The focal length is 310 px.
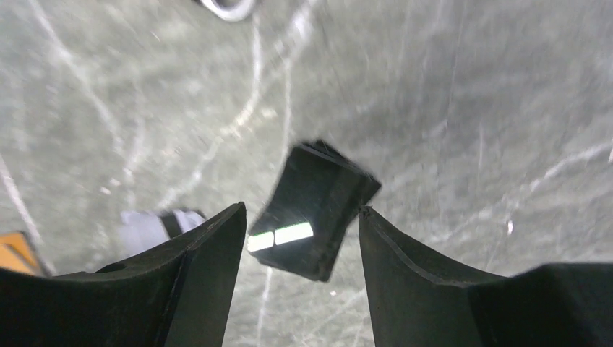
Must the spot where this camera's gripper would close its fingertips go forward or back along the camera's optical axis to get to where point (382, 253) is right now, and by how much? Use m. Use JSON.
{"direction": "back", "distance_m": 0.055}

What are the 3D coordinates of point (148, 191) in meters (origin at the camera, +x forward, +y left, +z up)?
(0.219, 0.115, -0.013)

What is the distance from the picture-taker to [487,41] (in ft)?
0.590

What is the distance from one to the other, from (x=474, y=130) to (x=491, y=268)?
99mm

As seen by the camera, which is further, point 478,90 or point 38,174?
point 38,174

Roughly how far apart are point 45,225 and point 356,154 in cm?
23.7

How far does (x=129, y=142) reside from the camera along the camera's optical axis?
0.692 feet

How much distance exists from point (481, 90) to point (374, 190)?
0.291 feet

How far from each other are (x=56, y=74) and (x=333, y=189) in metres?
0.196

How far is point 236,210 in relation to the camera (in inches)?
5.24

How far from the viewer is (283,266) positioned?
22.6 centimetres

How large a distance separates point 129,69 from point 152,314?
0.184 m

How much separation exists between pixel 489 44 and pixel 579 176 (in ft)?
0.338

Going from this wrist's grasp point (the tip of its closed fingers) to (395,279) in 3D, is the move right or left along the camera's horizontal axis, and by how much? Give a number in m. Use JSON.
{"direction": "right", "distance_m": 0.027}

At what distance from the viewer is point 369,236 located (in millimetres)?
114

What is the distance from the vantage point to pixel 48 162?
21.9cm

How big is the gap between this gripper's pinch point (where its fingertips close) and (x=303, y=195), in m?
0.063

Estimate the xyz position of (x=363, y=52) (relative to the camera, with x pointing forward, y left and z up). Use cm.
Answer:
(18.6, -3.0, 7.1)

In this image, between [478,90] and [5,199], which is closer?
[478,90]

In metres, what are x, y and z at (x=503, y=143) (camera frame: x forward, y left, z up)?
(0.194, -0.119, 0.018)

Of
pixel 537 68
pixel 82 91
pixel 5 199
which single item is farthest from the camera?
pixel 5 199

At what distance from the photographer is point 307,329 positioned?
0.789ft

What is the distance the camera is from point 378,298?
0.099 meters

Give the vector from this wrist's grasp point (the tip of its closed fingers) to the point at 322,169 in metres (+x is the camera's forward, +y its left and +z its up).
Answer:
(0.057, -0.013, 0.020)

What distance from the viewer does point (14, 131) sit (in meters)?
0.215

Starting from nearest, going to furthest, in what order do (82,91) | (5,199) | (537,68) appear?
(537,68) < (82,91) < (5,199)

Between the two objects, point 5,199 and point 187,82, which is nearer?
point 187,82
